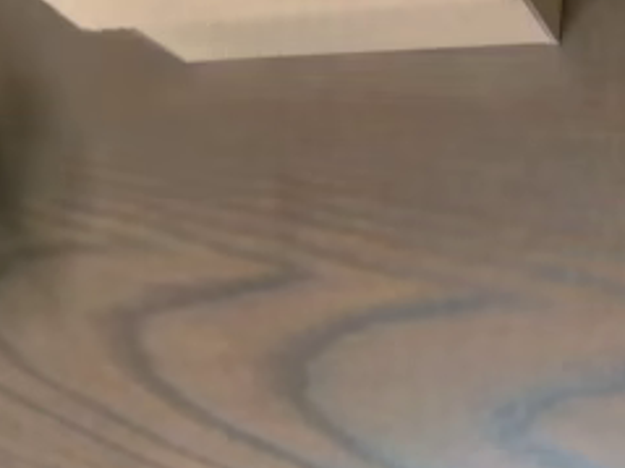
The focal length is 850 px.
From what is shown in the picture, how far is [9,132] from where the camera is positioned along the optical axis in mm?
489

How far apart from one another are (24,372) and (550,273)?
0.271 m

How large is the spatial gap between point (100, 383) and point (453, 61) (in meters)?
0.224

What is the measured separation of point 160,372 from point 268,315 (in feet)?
0.202

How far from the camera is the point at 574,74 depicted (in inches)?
12.91

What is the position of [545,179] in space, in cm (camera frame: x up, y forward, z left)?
(2.2, 32.6, -9.2)

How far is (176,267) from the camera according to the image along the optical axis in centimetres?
41.0

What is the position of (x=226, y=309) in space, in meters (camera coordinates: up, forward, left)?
(-0.033, 0.391, 0.038)

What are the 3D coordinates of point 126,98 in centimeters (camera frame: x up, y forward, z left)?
(7.2, 44.8, 9.5)

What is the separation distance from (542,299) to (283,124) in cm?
14.7

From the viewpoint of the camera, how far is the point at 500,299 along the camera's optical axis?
0.327 meters

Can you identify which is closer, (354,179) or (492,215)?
(492,215)

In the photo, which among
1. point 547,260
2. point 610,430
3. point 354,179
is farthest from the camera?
point 354,179

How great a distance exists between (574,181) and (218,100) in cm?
18.1

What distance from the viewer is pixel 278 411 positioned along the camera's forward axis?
0.368 meters

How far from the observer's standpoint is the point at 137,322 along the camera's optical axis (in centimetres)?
41.6

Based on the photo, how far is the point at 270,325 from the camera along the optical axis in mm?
378

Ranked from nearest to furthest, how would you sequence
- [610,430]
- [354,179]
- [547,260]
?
[610,430]
[547,260]
[354,179]

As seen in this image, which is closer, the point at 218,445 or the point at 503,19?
the point at 503,19

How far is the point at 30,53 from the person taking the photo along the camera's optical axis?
0.494m

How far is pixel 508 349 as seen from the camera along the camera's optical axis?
0.322 m

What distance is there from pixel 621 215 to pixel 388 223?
9.6cm

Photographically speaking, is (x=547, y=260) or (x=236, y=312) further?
(x=236, y=312)
